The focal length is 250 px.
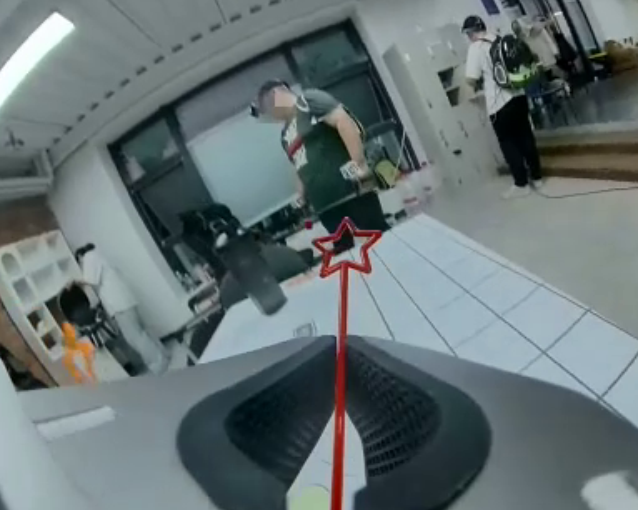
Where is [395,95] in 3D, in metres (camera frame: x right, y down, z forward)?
(0.908, -1.889, 2.538)

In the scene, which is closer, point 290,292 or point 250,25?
point 290,292

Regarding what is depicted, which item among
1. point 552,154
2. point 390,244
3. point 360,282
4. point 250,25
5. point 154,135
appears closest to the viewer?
point 360,282

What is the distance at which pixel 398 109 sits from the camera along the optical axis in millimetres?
2616

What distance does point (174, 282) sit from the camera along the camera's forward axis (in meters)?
3.08

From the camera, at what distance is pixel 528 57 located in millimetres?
1144

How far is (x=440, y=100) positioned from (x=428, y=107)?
0.537 ft

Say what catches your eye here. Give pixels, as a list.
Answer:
- red star stick (340, 412)

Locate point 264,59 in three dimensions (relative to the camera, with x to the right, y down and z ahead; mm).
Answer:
(-740, -2391, 2531)

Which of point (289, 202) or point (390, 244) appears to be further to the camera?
point (289, 202)

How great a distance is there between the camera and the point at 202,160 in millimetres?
2879

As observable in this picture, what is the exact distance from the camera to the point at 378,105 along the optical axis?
2799 millimetres

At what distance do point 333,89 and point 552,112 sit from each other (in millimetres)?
3100

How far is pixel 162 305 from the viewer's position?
118.70 inches

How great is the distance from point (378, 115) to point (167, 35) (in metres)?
2.60

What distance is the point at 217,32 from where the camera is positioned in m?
2.02

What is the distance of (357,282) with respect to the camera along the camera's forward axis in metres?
0.50

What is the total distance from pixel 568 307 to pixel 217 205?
2.11 metres
